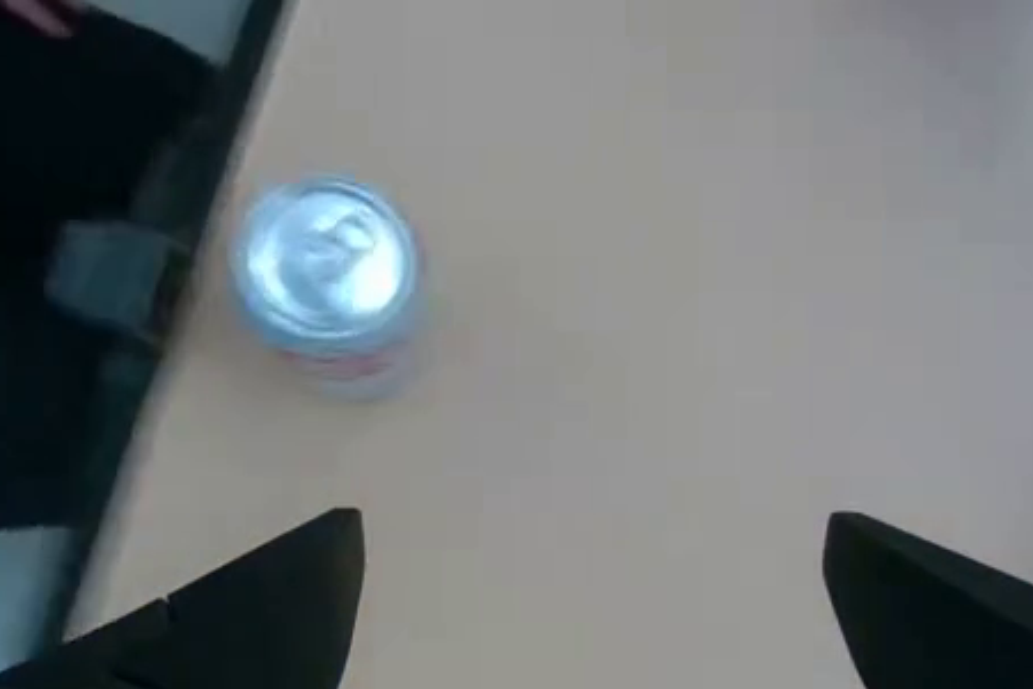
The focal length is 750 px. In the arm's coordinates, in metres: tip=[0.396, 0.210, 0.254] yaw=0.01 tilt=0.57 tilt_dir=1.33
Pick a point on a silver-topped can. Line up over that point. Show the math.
Silver-topped can: at (321, 271)
Spot straight below the gripper: (472, 553)
Offset right in the image ≈ -0.058 m
Offset up in the image ≈ 0.086 m
Image right, in the arm's axes = (cos(yaw), sin(yaw)) = (cos(0.01), sin(0.01)) = (1.000, 0.010)
Image up, in the arm's axes = (-sin(yaw), cos(yaw)) = (-0.010, 1.000)
Move = offset right × image right + offset up × image up = -0.058 × (1.000, 0.010) + 0.086 × (-0.010, 1.000) = (-0.059, 0.085) m
Target = tip + move = (0.396, 0.210) + (-0.059, 0.085) = (0.337, 0.295) m
Length of the move = √((-0.059)² + 0.085²) = 0.103 m
Lined up already (within 0.02 m)? 0.103 ≥ 0.02, so no
